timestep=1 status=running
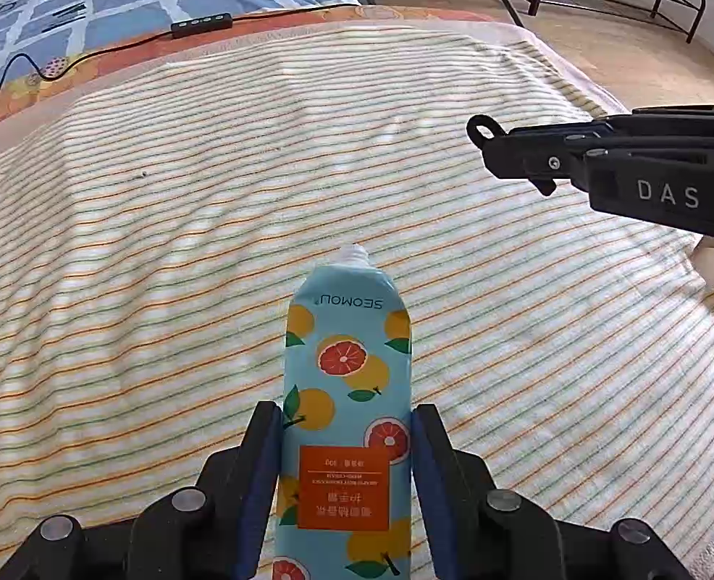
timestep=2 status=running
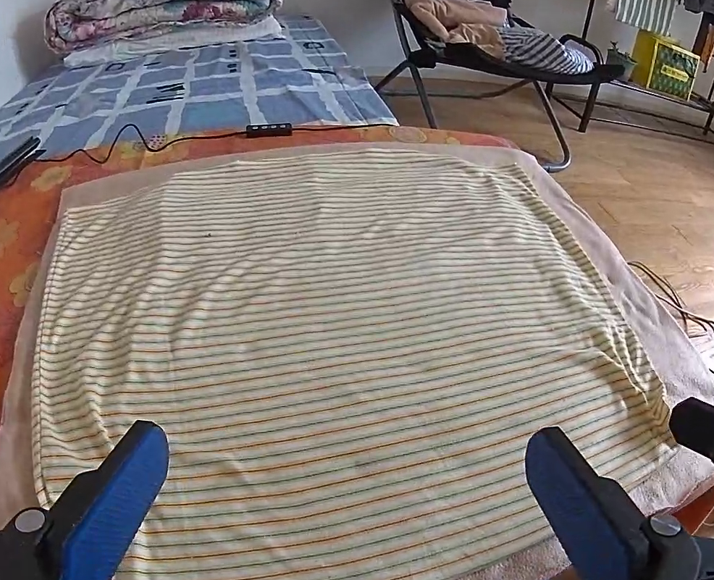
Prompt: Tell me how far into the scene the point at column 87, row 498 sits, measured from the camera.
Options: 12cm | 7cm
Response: 7cm

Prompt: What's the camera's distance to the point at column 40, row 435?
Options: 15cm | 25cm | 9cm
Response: 25cm

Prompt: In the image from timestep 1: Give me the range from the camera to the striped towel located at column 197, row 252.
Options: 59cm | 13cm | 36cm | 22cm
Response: 22cm

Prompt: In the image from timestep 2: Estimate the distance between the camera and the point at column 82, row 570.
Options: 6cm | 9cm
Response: 6cm

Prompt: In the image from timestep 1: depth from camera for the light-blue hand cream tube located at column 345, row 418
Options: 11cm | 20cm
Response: 11cm

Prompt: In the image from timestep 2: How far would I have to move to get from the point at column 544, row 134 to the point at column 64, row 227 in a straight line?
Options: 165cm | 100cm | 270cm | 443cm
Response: 165cm

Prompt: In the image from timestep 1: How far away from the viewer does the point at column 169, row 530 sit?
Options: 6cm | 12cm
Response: 6cm

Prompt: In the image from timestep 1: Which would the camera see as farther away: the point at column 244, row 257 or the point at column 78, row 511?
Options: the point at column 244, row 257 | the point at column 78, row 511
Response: the point at column 244, row 257

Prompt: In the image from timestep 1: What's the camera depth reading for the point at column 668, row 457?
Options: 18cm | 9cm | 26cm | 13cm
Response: 18cm

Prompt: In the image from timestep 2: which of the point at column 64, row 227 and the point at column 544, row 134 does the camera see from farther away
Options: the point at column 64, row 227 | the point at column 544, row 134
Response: the point at column 544, row 134

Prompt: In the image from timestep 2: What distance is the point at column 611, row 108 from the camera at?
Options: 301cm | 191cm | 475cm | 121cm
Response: 191cm

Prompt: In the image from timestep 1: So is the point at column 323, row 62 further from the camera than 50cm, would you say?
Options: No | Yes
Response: No

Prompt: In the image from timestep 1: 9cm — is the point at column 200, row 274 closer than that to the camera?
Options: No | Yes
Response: No

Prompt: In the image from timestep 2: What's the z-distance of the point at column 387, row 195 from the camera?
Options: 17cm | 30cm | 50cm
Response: 50cm

